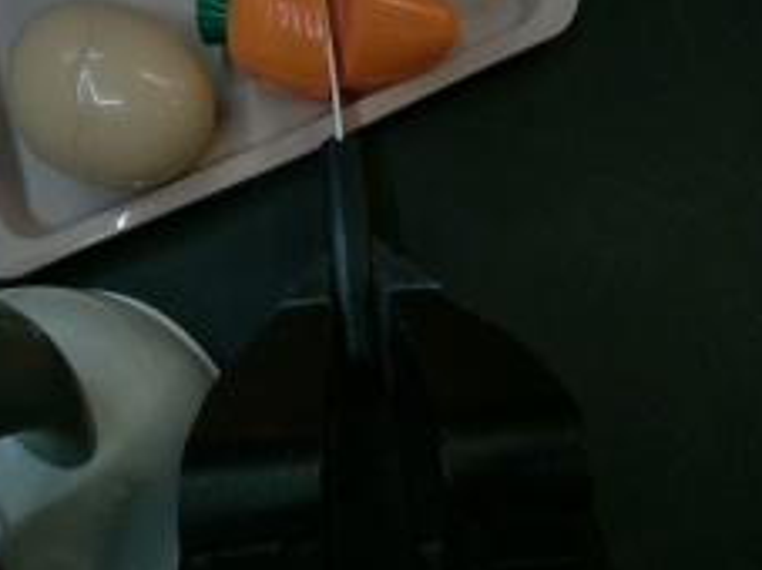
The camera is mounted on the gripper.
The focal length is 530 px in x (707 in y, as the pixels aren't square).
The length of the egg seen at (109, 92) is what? 6.1 cm.
